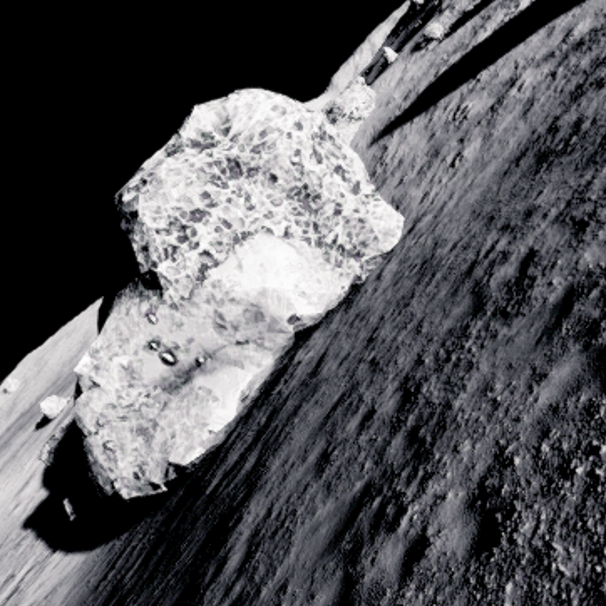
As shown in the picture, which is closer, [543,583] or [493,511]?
[543,583]

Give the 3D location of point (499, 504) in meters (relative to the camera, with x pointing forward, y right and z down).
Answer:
(5.18, 2.04, 2.09)

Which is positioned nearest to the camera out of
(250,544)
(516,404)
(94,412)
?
(516,404)

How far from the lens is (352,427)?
32.8 ft

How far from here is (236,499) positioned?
12500 mm

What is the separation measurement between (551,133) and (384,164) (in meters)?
16.1

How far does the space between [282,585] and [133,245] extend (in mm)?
11778

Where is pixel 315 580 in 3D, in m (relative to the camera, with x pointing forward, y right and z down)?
(6.97, 0.17, 3.76)

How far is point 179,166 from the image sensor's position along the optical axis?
52.9 ft

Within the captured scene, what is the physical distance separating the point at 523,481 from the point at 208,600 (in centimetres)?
686

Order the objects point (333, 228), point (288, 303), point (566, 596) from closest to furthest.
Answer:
point (566, 596) → point (288, 303) → point (333, 228)

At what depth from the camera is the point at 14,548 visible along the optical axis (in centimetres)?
3493

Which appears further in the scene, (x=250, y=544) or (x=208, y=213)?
(x=208, y=213)

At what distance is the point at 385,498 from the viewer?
7096 millimetres

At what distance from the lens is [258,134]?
53.4 ft

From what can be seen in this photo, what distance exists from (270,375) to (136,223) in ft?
20.1

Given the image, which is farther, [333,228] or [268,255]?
[333,228]

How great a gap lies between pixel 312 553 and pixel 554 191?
8428 millimetres

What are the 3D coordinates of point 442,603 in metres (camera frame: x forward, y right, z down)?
(4.78, 1.34, 2.89)

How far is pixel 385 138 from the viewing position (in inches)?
1303

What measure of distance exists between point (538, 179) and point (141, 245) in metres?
11.1

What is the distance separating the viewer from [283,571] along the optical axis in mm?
7897

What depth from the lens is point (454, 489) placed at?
5980 millimetres
